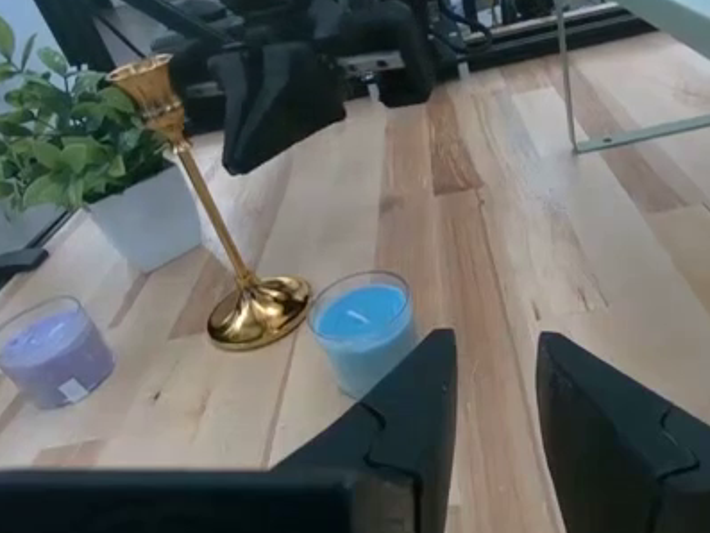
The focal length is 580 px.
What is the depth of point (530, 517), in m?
0.222
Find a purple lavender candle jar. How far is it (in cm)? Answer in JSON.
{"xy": [50, 351], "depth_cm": 32.3}
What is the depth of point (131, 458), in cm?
28.9
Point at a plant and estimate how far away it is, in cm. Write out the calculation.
Pixel: (74, 151)
Edge pixels: (11, 210), (89, 72)
Size in the image = √((89 - 11)² + (210 - 72)²) = 159 px
Physical size ≈ 10.0 cm
Distance = focal length × physical size / size in the image = 580 × 10.0 / 159 = 36.5 cm
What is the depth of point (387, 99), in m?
0.371
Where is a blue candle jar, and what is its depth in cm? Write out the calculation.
Pixel: (360, 321)
Edge pixels: (326, 350), (413, 308)
Size in the image = √((413 - 326)² + (350 - 308)²) = 97 px
Physical size ≈ 4.5 cm
Distance = focal length × physical size / size in the image = 580 × 4.5 / 97 = 26.9 cm
